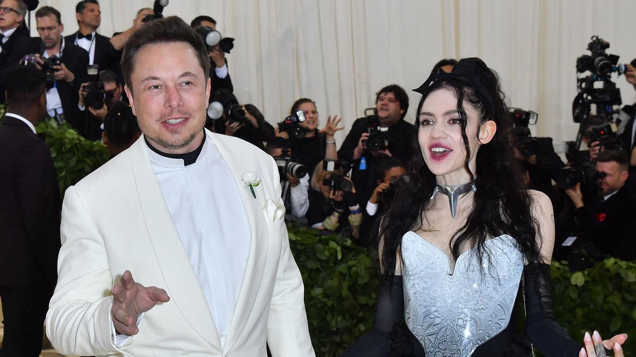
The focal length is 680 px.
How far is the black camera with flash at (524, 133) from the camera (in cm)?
532.0
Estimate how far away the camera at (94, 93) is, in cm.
595.7
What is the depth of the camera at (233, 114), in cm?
532.8
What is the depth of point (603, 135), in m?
5.238
